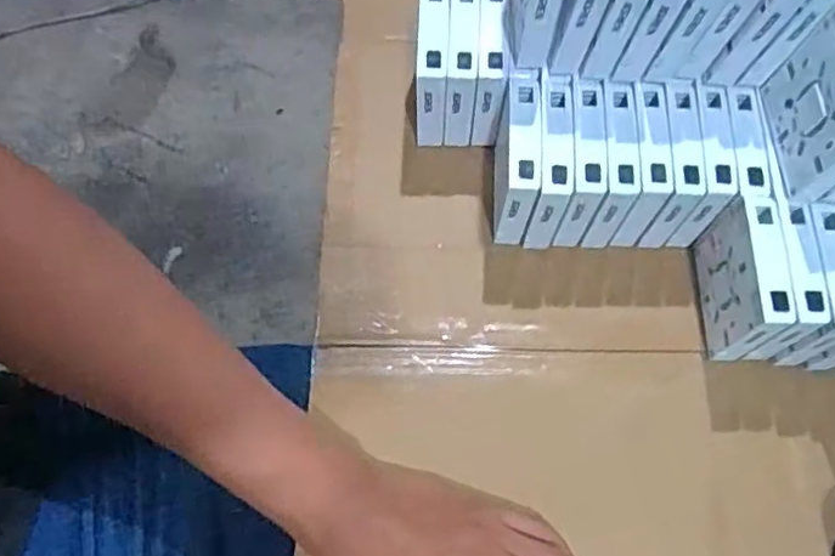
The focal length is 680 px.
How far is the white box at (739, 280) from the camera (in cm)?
46.1
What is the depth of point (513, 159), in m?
0.474
